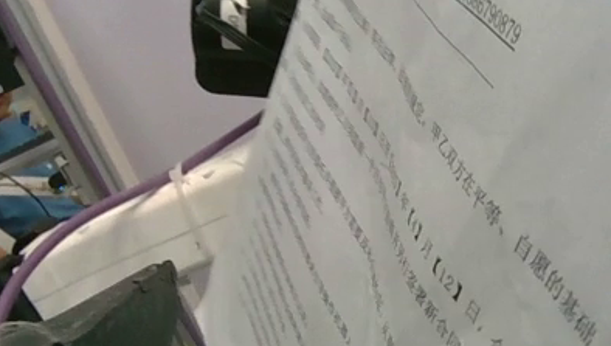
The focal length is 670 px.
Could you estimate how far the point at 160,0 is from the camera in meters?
0.708

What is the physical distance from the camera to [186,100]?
74.2cm

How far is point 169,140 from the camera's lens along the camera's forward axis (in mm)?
765

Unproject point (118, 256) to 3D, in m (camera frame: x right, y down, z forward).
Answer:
(-0.109, 0.050, 0.406)

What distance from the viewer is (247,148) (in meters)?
0.396

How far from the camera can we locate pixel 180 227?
39.9cm

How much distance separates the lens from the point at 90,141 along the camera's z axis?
2.495 feet

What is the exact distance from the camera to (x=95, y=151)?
0.764m

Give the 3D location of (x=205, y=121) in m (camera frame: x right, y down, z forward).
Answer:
(-0.107, -0.055, 0.746)

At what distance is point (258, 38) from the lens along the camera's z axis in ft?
1.187

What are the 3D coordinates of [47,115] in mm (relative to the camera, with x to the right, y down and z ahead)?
(-273, -60, 746)

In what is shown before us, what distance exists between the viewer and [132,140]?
2.547ft

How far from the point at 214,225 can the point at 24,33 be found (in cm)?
43.4

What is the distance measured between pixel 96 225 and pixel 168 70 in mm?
358
